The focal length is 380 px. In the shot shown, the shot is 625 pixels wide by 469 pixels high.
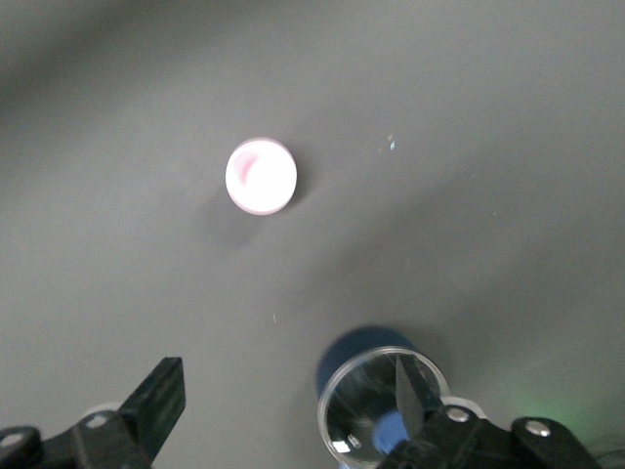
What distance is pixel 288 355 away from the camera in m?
0.54

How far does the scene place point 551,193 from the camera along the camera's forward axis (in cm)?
55.3

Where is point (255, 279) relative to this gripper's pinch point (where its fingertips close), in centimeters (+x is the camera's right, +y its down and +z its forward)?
(-7.1, -0.6, 34.7)

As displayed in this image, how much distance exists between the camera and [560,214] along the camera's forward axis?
0.56m

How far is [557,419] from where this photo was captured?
24.29 inches

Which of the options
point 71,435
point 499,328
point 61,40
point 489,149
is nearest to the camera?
point 71,435

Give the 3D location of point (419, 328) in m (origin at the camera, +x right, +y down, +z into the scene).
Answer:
(0.153, 0.133, 0.557)

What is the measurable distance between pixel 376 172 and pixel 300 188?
0.346 ft

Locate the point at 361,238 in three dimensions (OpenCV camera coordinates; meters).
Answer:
(0.064, 0.000, 0.523)

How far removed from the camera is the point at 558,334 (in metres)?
0.59

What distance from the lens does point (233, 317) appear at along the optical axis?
0.52 metres

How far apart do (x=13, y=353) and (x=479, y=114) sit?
0.69 metres

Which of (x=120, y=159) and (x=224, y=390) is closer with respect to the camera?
(x=120, y=159)

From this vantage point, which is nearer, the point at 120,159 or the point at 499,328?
the point at 120,159

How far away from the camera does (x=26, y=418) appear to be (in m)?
0.50

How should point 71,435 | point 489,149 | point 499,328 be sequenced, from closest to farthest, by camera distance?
1. point 71,435
2. point 489,149
3. point 499,328

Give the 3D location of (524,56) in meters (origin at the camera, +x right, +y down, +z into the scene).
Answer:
(0.287, -0.250, 0.515)

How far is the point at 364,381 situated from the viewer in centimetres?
48.3

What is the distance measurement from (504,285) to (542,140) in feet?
0.71

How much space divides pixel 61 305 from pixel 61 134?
0.21 meters

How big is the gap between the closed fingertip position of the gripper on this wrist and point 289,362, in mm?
390

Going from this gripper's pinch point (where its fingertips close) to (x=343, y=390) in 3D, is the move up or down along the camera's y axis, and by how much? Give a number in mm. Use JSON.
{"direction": "down", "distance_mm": 129}

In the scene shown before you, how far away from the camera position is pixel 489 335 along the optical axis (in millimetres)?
575

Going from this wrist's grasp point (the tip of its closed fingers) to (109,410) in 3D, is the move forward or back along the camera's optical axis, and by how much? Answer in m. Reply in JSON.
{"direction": "back", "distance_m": 0.051}

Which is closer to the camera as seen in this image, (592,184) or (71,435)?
(71,435)

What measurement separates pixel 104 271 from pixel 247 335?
204 millimetres

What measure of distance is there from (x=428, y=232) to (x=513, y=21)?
303 millimetres
